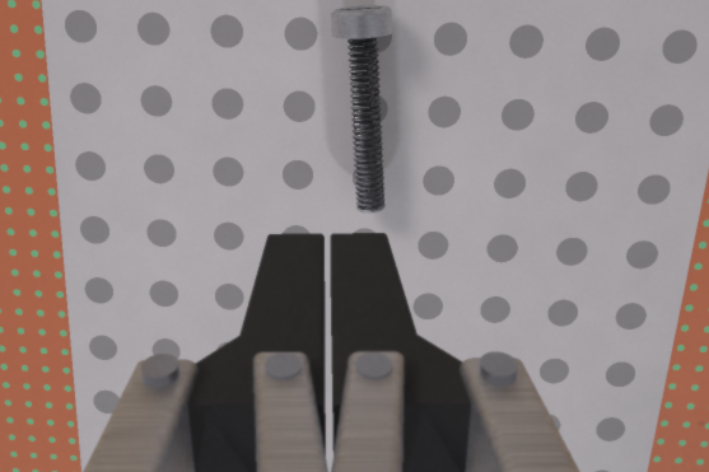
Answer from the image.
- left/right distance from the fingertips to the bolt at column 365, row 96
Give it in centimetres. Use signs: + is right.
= +1.3
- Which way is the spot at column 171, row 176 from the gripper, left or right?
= left
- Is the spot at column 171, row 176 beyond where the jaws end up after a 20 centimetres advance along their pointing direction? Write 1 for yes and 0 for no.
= 0
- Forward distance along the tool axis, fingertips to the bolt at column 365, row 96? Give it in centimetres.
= 11.3
